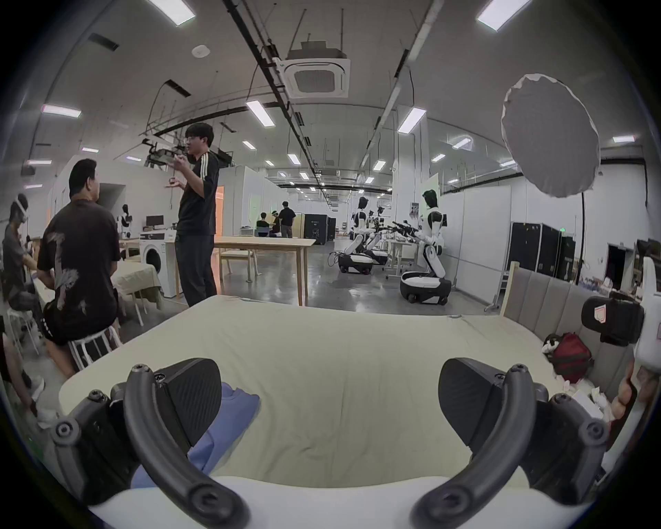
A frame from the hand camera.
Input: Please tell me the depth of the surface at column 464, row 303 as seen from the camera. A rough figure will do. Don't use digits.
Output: two hundred forty centimetres
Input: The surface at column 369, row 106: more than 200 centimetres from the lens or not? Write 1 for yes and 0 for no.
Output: 1
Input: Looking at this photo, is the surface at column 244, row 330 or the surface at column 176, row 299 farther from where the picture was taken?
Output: the surface at column 176, row 299
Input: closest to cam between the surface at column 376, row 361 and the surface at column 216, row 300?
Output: the surface at column 376, row 361
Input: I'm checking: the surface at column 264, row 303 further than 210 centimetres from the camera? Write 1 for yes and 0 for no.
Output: 0
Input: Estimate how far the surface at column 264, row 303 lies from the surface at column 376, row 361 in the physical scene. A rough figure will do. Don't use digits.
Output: seventy-four centimetres
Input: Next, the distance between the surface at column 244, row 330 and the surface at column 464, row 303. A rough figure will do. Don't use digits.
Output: two hundred eighty-five centimetres
